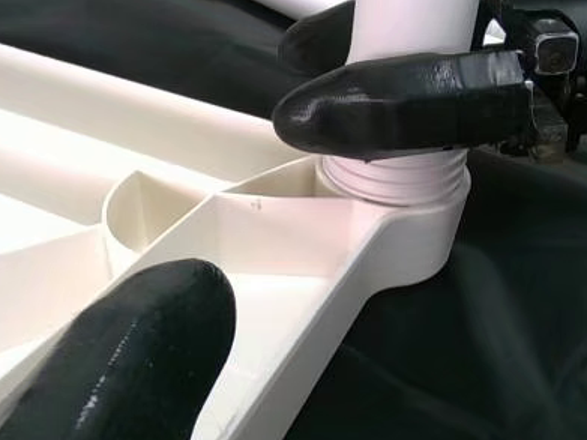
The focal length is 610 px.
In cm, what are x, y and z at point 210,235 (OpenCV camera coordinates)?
(-2.5, 0.5, 19.7)

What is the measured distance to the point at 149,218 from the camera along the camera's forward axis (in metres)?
0.21

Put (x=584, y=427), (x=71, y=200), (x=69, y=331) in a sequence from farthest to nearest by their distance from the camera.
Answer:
1. (x=71, y=200)
2. (x=584, y=427)
3. (x=69, y=331)

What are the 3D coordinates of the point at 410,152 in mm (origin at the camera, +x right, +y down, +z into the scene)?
(35, -20, 178)

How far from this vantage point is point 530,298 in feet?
0.69

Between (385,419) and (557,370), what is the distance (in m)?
0.06

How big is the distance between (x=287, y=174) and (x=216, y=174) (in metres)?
0.04

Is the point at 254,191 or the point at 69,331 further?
the point at 254,191

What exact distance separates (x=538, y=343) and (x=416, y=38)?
0.346ft

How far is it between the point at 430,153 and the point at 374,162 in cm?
1.7

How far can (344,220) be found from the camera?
0.647 ft

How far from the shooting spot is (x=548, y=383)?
18.2 centimetres

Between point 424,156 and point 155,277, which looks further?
point 424,156

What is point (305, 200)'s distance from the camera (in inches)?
7.65

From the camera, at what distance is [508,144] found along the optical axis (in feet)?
0.60

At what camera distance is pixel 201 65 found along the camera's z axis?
356 mm

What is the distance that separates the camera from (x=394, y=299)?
8.29 inches

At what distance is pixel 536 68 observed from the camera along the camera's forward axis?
167mm

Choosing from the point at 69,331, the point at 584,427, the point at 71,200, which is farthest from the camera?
the point at 71,200

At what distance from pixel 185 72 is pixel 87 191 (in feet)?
0.47

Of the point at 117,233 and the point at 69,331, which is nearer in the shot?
the point at 69,331

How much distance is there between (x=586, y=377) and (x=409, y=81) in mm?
108

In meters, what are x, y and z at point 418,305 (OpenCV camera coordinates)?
(0.044, 0.030, 0.209)
